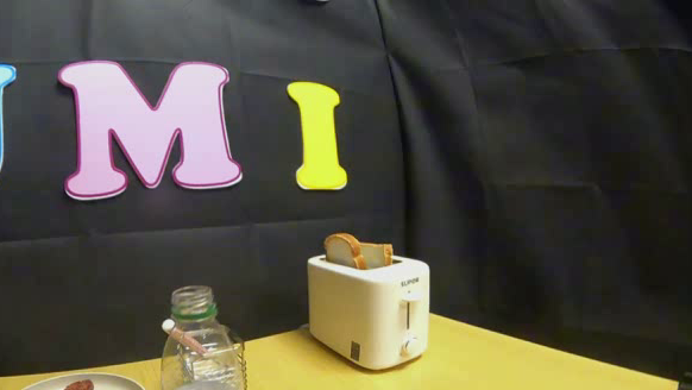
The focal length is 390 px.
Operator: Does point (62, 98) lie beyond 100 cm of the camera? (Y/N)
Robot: N.
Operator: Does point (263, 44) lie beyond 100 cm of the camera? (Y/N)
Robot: N.
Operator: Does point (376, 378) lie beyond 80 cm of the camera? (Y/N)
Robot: N.
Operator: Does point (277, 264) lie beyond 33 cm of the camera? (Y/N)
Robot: Y.
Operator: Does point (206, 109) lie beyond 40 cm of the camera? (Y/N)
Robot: Y.
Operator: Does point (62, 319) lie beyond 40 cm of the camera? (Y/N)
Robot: Y.
